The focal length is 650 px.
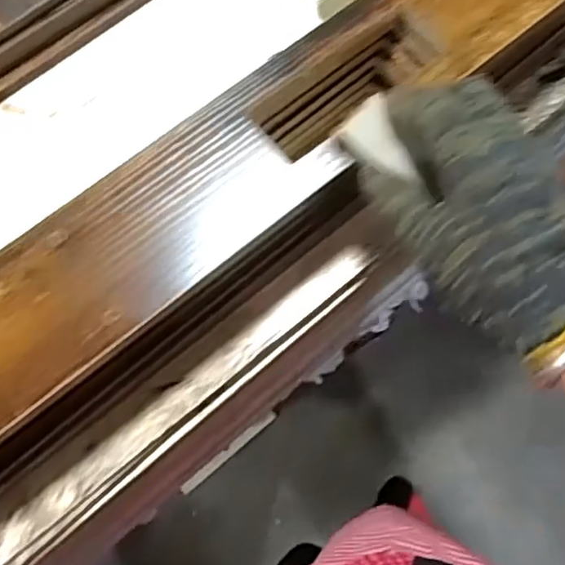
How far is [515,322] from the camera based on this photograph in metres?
0.311

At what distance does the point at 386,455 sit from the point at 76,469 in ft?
3.409

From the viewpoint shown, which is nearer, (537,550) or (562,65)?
(562,65)

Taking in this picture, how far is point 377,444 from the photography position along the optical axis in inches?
54.16

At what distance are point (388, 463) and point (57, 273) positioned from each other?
3.735ft

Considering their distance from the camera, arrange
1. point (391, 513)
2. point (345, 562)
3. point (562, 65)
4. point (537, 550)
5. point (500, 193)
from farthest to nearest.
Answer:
point (537, 550) > point (391, 513) > point (345, 562) > point (562, 65) > point (500, 193)

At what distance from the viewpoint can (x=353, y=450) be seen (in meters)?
1.368

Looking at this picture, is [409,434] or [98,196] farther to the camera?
[409,434]

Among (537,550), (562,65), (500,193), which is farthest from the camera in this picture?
(537,550)

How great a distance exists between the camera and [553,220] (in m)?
0.308

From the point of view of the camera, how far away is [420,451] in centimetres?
135.8

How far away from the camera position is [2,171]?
0.491 metres

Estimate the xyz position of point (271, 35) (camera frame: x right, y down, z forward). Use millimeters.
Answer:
(-9, -204, 518)

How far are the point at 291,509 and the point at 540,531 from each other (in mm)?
466

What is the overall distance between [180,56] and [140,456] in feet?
1.015

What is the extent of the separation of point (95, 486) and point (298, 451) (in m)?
0.956

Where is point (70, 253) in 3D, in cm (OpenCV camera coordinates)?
(-11.8, -1.7, 36.1)

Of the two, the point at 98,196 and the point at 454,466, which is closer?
the point at 98,196

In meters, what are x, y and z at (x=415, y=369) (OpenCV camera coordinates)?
(0.267, 0.170, 1.321)

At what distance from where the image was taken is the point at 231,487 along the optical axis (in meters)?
1.307

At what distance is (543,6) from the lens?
38.9 centimetres

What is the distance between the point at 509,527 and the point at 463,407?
238 mm

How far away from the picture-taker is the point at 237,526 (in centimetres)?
130.3
